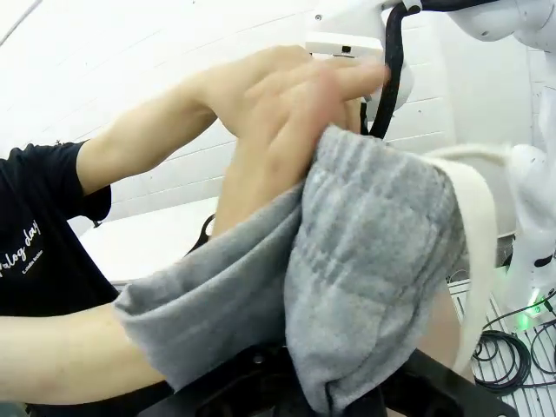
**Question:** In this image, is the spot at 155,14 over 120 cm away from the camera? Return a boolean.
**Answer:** True

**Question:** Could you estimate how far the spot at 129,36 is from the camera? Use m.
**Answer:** 1.565 m.

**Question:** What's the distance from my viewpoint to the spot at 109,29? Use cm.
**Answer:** Roughly 154.2 cm from the viewpoint.

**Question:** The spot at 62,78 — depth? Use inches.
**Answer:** The spot at 62,78 sits about 68.0 in away.

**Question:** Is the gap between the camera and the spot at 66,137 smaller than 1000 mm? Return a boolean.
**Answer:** False

